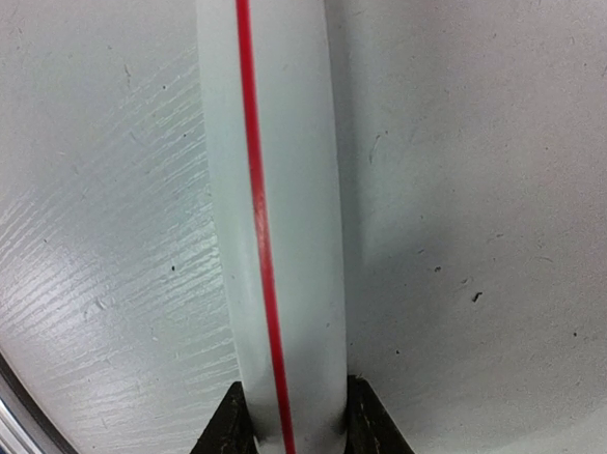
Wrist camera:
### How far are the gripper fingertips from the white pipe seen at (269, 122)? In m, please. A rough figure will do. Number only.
0.07

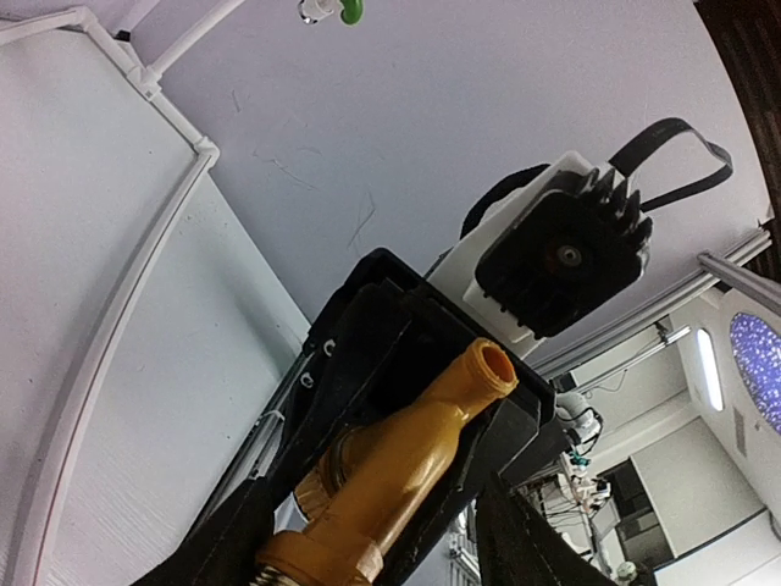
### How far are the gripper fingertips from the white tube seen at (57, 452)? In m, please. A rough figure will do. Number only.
0.33

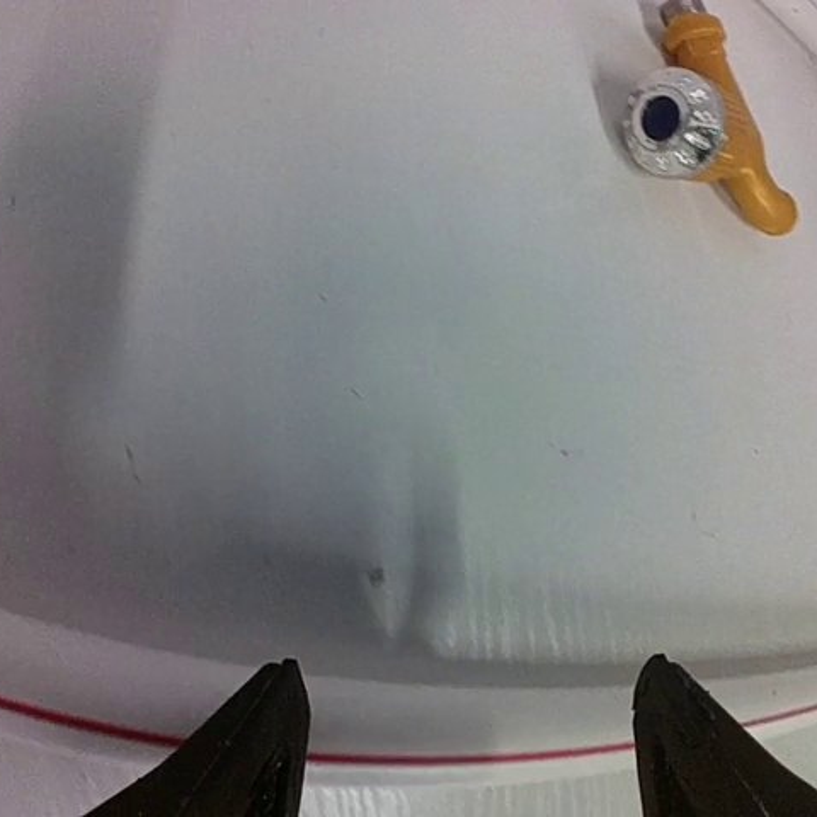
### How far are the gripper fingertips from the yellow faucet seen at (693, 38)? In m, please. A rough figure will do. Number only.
0.24

